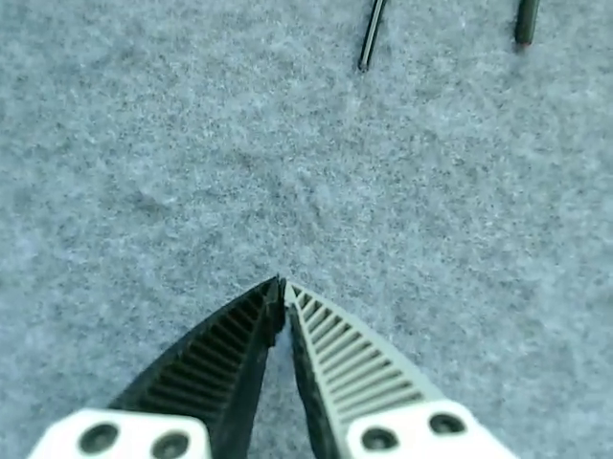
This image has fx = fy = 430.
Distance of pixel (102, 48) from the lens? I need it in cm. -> I'd estimate 14.6 cm.
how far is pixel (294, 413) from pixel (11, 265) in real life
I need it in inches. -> Straight line: 4.0 in.
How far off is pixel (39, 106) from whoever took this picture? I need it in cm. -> Its depth is about 13.8 cm.
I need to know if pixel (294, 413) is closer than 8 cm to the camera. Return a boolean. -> false
